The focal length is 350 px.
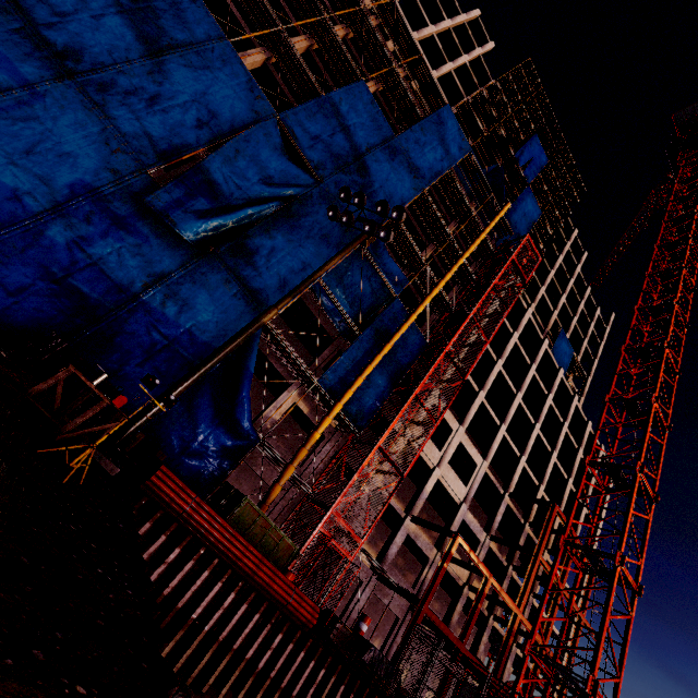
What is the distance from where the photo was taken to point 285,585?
33.6 feet

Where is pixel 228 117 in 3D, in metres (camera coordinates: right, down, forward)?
(-5.92, -11.39, 17.16)

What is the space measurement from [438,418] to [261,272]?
1352 cm

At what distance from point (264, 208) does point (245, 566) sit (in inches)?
594

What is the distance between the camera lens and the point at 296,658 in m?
9.97

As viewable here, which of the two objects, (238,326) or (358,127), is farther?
(358,127)

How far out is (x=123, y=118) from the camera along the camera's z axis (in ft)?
47.7

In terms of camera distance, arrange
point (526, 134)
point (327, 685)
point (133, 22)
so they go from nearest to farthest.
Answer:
point (327, 685), point (133, 22), point (526, 134)

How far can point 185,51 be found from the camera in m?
16.3

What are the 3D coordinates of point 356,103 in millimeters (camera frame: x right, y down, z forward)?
(450, -15624, 22172)

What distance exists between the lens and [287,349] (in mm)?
17594

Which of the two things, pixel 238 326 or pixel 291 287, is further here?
pixel 291 287

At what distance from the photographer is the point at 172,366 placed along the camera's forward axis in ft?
47.6

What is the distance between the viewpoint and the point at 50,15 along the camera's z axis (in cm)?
1349

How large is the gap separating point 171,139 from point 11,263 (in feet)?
26.9

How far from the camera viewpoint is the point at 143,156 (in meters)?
14.8

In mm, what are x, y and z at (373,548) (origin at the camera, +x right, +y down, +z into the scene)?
(1834, 14873, 26078)

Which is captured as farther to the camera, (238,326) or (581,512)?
(581,512)

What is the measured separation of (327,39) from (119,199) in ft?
59.4

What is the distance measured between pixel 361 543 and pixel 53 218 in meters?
19.0

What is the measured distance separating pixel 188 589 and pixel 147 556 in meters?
1.37

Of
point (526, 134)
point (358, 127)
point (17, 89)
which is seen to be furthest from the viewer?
point (526, 134)

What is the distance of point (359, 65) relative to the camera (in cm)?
2581
